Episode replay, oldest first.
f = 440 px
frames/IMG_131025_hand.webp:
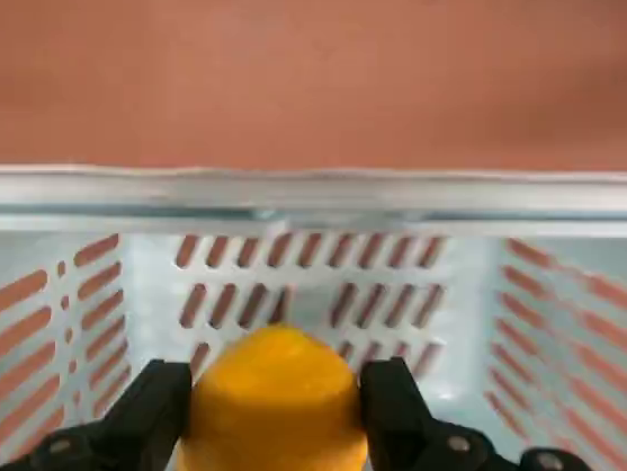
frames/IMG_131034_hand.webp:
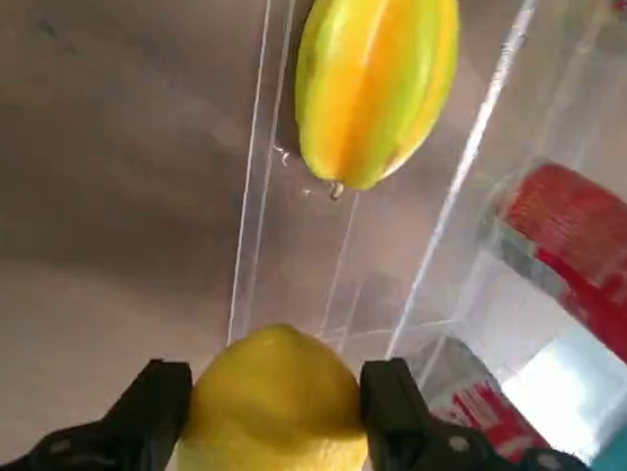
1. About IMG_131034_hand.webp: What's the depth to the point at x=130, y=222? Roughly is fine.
Estimated at 0.23 meters.
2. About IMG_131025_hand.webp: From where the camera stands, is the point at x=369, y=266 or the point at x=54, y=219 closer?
The closer one is the point at x=54, y=219.
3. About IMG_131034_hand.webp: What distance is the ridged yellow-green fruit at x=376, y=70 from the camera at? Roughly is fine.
About 0.17 meters from the camera.
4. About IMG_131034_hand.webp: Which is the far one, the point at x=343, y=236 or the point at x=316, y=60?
The point at x=343, y=236 is the farther one.
